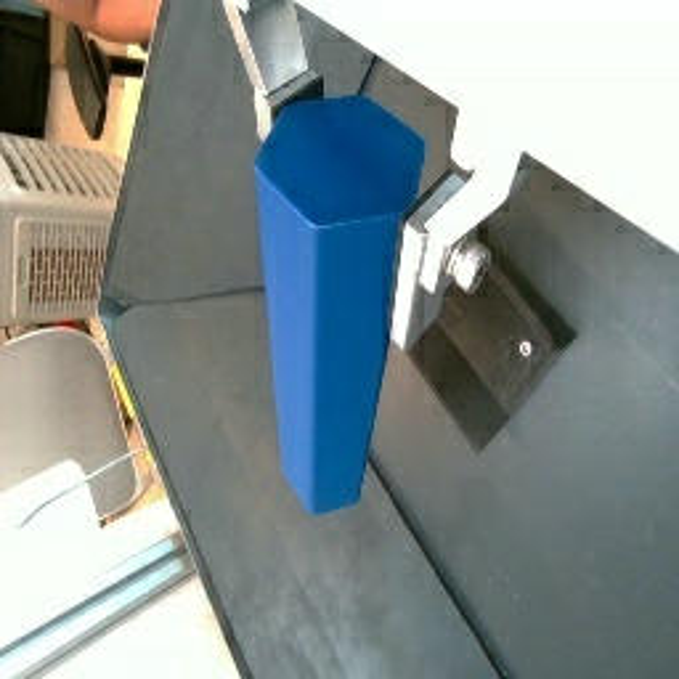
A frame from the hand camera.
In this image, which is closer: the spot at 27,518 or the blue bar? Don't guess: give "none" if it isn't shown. blue bar
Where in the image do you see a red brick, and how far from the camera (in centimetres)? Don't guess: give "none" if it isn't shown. none
